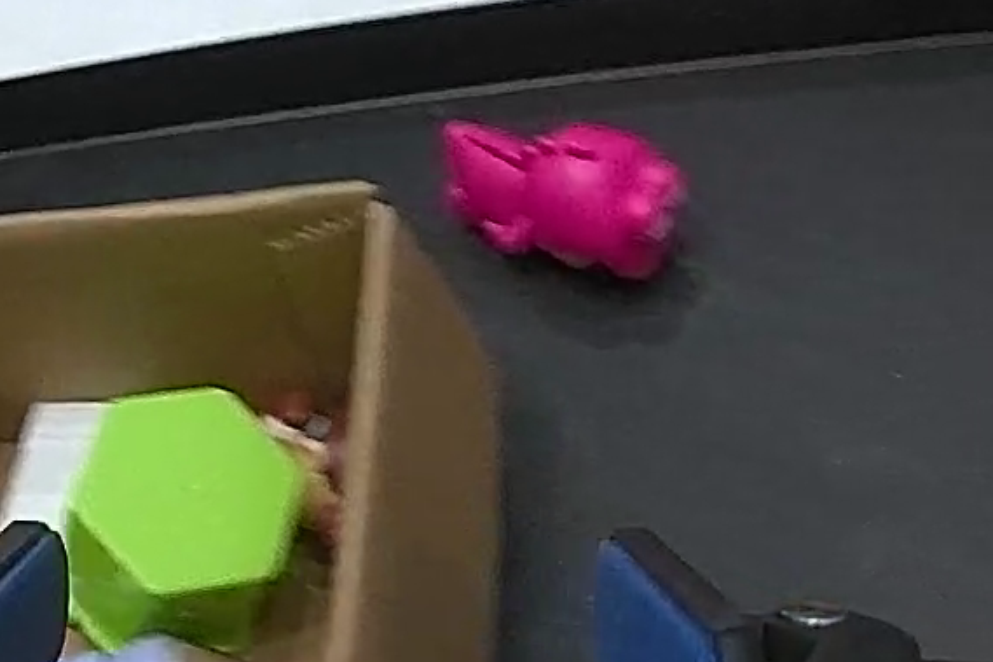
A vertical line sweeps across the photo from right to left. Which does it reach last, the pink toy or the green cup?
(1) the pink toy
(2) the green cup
2

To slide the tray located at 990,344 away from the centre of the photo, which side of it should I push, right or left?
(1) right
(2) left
2

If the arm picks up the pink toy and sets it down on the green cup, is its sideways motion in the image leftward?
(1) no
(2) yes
2

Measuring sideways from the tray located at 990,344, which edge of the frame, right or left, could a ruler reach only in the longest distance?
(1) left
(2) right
1

